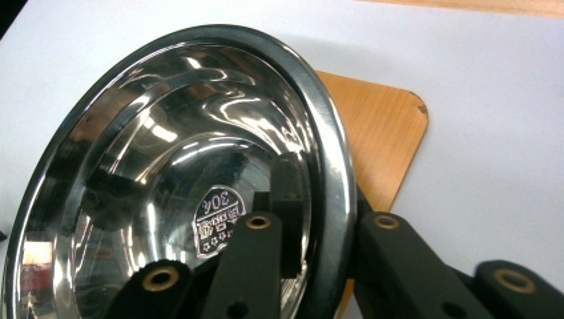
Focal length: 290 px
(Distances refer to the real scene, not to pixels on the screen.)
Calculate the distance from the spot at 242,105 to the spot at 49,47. 283 mm
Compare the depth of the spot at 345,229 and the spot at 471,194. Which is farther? the spot at 471,194
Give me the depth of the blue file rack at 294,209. blue file rack not visible
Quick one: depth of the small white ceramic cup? small white ceramic cup not visible
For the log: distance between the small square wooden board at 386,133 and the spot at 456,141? 25 mm
